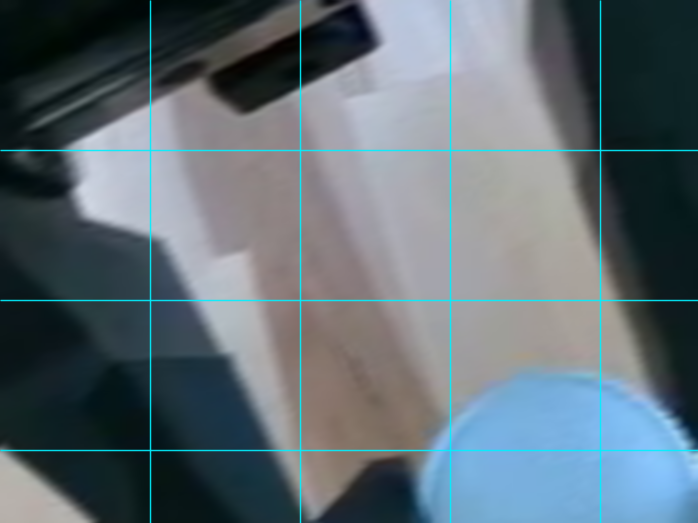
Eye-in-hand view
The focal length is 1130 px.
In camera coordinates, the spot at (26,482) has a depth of 33.4 cm.
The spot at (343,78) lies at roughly 39.6 cm from the camera.
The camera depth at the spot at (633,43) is 12.6 cm.
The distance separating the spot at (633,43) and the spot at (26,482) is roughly 25.9 cm.
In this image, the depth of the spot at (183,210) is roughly 37.5 cm.
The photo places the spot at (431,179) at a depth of 37.6 cm.
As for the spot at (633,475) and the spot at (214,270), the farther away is the spot at (214,270).
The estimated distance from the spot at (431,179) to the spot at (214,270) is 7.7 cm.
